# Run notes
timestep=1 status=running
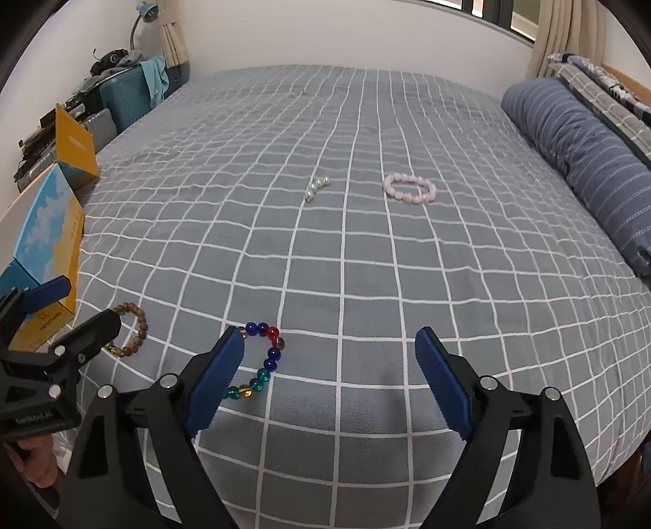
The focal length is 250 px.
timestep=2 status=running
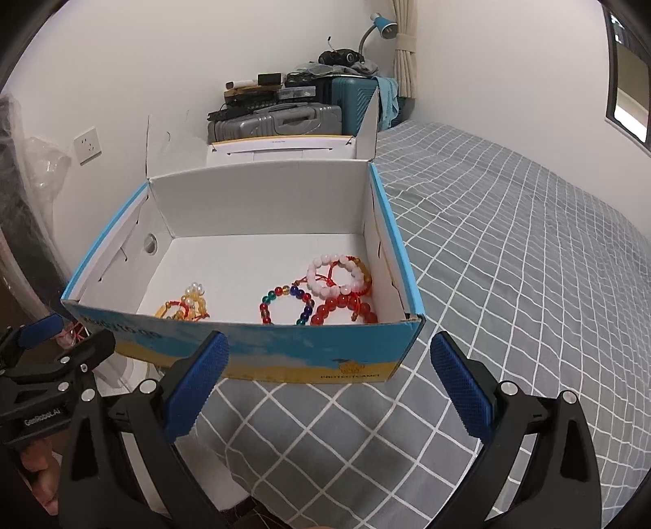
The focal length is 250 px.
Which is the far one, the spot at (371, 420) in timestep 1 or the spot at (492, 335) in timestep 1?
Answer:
spot at (492, 335) in timestep 1
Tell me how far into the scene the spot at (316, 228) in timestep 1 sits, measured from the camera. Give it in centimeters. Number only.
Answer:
25.9
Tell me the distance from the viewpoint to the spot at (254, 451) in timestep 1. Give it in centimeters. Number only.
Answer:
12.9
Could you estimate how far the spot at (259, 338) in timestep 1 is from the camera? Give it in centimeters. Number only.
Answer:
18.6
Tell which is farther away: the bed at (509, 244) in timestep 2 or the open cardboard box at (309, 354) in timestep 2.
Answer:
bed
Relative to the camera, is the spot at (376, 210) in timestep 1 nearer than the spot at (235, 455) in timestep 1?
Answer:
no
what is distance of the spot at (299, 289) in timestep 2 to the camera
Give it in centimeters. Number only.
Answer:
30.2
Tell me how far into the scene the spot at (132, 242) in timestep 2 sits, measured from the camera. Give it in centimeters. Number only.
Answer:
26.9
